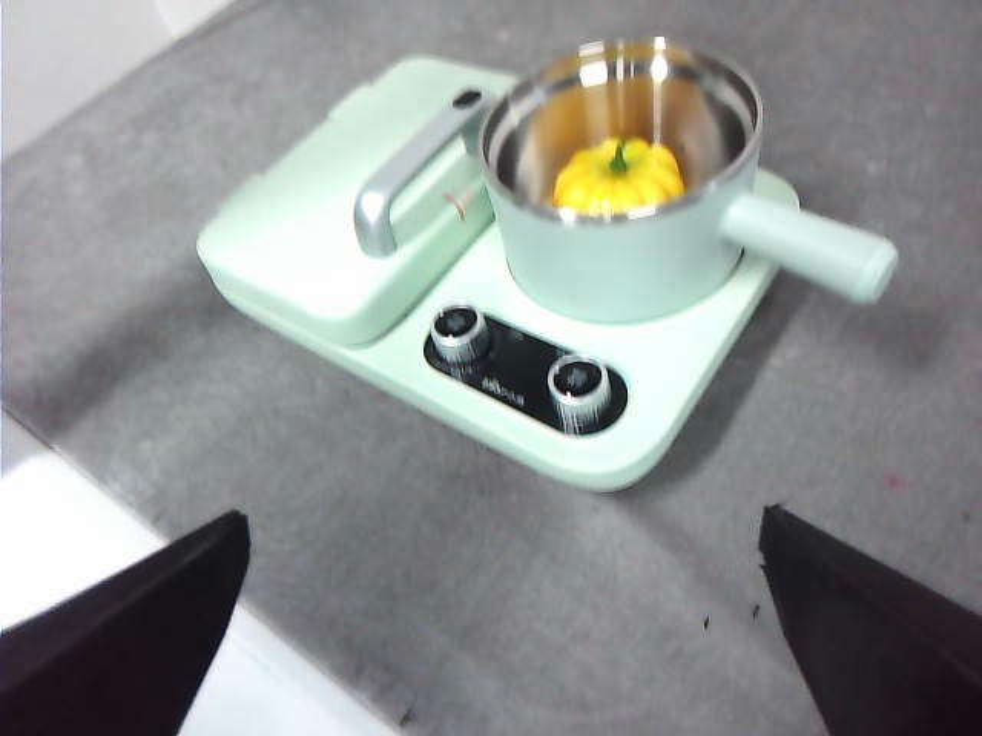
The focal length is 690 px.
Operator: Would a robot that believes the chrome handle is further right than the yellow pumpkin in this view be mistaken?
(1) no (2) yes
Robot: (2) yes
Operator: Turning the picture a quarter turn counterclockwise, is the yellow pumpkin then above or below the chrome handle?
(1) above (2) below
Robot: (1) above
